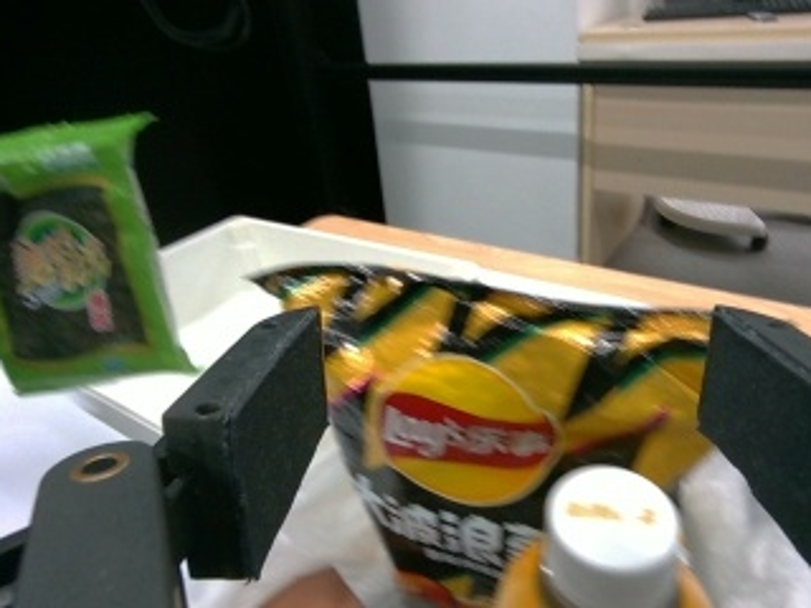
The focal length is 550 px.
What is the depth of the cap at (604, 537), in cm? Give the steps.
Physical size ≈ 3.0 cm
Opposite edges: (546, 537), (680, 537)
Apparent size = 680 − 546 = 134 px
Depth = focal length × physical size / apparent size = 550 × 3.0 / 134 = 12.3 cm
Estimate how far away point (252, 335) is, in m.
0.09
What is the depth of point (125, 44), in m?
1.27
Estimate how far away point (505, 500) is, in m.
0.18
